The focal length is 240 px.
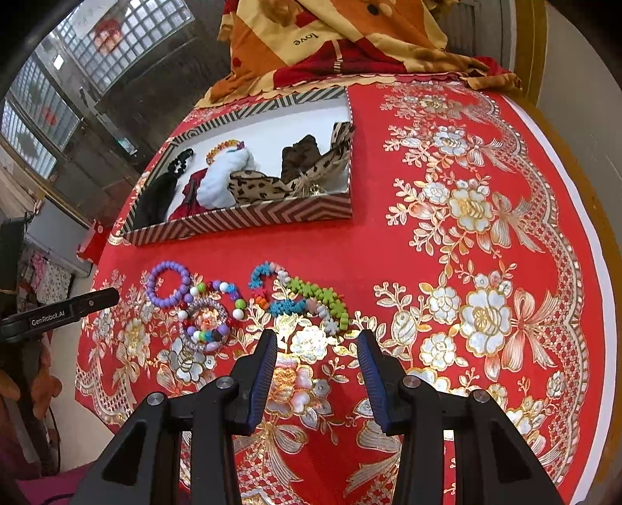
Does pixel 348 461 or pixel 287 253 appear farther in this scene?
pixel 287 253

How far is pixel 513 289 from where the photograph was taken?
0.491 ft

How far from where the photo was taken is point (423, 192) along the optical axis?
208 millimetres

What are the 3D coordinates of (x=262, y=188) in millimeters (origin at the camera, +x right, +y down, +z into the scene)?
(-48, -81, 209)

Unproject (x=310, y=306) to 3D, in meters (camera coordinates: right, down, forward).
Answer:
(-0.002, 0.024, 0.182)

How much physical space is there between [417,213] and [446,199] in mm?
38

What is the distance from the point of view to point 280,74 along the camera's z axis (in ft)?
1.216

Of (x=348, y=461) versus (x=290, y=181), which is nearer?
(x=348, y=461)

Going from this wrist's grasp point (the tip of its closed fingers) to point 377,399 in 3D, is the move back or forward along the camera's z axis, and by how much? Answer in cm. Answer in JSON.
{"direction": "back", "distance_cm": 5.2}

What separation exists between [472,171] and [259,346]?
0.878 ft

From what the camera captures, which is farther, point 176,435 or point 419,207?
point 419,207

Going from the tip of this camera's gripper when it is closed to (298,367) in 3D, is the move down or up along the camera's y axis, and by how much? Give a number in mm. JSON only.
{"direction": "down", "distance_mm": 34}

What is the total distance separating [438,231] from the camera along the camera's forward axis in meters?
0.188

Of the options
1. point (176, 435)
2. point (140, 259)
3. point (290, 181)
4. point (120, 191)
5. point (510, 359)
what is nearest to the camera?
point (176, 435)

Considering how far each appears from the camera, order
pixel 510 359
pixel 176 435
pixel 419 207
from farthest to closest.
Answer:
1. pixel 419 207
2. pixel 510 359
3. pixel 176 435

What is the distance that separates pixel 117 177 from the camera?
99.1 cm

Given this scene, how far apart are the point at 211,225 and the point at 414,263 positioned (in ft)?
0.661

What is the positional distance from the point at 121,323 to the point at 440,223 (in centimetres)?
39.8

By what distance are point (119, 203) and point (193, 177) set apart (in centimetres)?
168.4

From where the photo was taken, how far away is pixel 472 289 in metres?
0.162

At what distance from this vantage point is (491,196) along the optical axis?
7.34 inches

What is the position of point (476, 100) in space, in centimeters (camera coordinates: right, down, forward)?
(28.2, -30.3, 25.5)

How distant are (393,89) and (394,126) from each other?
0.136 meters

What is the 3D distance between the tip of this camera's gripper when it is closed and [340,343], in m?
0.051

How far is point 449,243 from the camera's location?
181 mm

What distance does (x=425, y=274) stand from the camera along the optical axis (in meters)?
0.178

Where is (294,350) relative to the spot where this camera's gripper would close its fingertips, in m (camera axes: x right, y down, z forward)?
(-0.016, 0.022, 0.052)
